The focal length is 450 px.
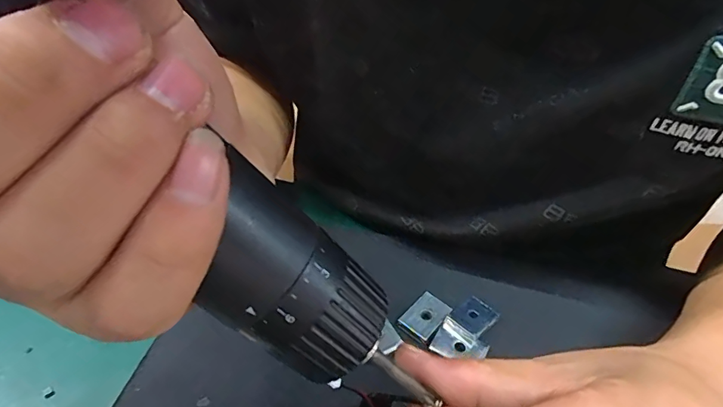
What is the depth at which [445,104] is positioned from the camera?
23.0cm

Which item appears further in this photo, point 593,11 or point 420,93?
point 420,93

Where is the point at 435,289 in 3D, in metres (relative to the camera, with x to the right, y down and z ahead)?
(0.046, 0.054, 0.283)

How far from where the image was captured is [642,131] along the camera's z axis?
0.198 meters

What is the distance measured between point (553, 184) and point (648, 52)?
7.5cm

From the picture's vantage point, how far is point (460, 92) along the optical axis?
22.4 cm

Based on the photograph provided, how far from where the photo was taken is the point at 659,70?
18.2cm

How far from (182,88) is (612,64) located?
6.98 inches

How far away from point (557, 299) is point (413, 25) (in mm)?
188

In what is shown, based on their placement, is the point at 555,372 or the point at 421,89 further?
the point at 421,89

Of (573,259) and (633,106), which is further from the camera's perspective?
(573,259)

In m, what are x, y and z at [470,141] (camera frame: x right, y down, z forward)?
(0.057, -0.033, 0.238)

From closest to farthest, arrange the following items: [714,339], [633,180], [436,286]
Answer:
[714,339], [633,180], [436,286]

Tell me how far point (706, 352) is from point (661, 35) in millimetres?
123

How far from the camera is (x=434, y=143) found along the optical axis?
0.810ft

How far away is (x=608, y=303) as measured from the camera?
280 mm

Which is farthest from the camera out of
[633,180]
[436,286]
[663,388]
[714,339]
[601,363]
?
[436,286]

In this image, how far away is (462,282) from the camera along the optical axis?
11.25 inches

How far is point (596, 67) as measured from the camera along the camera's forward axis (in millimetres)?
193

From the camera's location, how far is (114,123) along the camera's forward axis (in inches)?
2.94

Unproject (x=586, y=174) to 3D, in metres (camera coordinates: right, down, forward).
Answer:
(0.111, -0.014, 0.222)

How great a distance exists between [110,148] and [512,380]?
0.449 feet

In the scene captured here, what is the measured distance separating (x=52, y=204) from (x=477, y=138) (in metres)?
0.199
